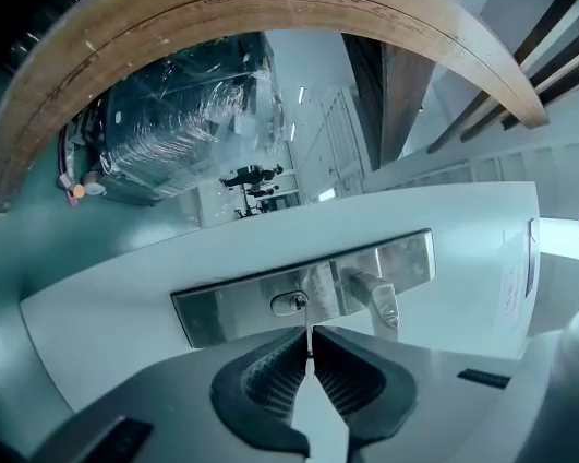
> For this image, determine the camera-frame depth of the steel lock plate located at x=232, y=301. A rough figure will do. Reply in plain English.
The distance from the camera to the steel lock plate located at x=232, y=301 is 6 in.
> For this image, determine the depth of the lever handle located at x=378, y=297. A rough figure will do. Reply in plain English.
The distance from the camera to the lever handle located at x=378, y=297 is 4 in.
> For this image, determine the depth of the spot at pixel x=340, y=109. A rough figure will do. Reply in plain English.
The distance from the camera to the spot at pixel x=340, y=109 is 91 in.
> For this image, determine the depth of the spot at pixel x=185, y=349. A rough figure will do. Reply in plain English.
The distance from the camera to the spot at pixel x=185, y=349 is 6 in.
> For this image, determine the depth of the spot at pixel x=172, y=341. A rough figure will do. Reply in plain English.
The distance from the camera to the spot at pixel x=172, y=341 is 6 in.
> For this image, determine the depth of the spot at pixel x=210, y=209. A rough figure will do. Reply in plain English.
The distance from the camera to the spot at pixel x=210, y=209 is 96 in.
